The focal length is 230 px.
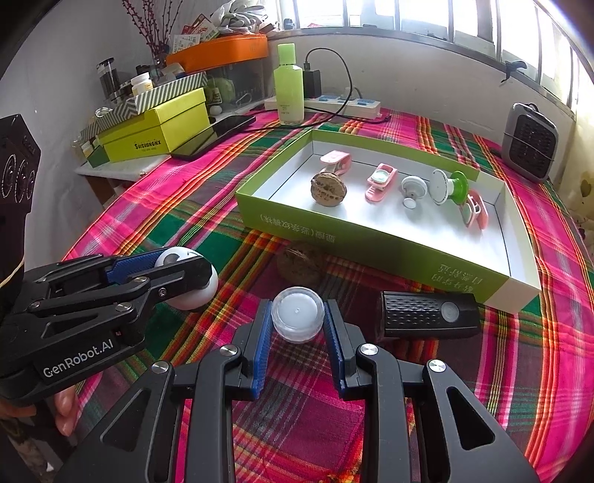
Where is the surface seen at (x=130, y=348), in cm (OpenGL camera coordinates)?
(-6.2, -3.7, -6.4)

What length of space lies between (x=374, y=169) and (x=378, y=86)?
42.9cm

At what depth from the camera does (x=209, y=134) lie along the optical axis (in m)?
0.351

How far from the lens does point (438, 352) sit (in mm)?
110

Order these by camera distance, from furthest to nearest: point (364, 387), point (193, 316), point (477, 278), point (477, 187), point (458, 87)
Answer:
point (458, 87) > point (477, 187) > point (193, 316) > point (477, 278) > point (364, 387)

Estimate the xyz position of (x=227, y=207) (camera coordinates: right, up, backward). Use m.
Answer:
(-0.067, 0.042, -0.219)

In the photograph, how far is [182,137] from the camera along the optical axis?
0.375m

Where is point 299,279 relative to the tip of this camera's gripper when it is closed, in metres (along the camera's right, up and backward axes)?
(0.002, 0.018, -0.012)

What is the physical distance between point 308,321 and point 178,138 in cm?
43.0

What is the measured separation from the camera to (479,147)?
310 millimetres

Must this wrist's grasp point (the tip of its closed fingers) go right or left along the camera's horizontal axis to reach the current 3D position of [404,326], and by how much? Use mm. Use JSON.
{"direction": "right", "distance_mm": 56}

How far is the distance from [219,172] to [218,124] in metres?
0.187

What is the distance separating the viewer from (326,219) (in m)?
0.141

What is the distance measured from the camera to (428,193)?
206 mm

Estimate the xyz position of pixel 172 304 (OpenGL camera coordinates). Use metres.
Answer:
(-0.078, -0.035, -0.127)

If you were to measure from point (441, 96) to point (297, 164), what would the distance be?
1.638 feet

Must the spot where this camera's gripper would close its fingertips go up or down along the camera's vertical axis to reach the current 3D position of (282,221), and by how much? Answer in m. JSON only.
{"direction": "up", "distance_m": 0.057}

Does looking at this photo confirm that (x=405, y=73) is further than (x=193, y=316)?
Yes

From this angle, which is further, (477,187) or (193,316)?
(477,187)

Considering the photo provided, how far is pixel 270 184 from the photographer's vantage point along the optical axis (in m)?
0.206

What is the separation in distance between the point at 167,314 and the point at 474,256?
9.82 inches

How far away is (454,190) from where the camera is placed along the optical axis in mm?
179

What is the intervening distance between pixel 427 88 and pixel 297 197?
52.8 centimetres

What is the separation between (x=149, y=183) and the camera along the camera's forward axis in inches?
11.07

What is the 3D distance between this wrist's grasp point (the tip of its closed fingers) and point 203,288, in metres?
0.059

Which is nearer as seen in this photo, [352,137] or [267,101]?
[352,137]

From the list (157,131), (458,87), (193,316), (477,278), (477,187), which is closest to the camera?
(477,278)
